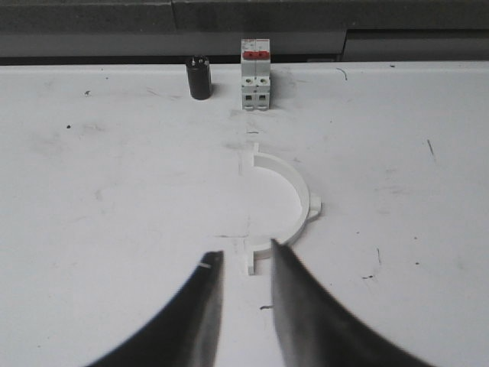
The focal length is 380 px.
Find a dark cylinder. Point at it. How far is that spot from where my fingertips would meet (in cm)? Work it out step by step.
Where the fingertips would meet: at (251, 277), depth: about 11.7 cm
Dark cylinder: at (197, 64), depth: about 46.4 cm
Forward = object depth - fingertip depth = 46.4 - 11.7 = 34.7 cm
Right of the fingertips: about -5.8 cm
Down from the fingertips: about -16.7 cm
Straight-line distance = sqrt(forward^2 + right^2 + down^2) = sqrt(34.7^2 + (-5.8)^2 + (-16.7)^2) = 38.9 cm
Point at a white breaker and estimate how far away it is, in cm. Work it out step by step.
Pixel: (255, 50)
Opposite edges: (255, 39), (255, 108)
Apparent span = 108 - 39 = 69 px
Physical span: about 8.2 cm
Distance = focal length * physical span / apparent span = 380 * 8.2 / 69 = 45.2 cm
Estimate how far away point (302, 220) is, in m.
0.371
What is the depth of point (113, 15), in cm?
48.4
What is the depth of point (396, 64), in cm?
52.9
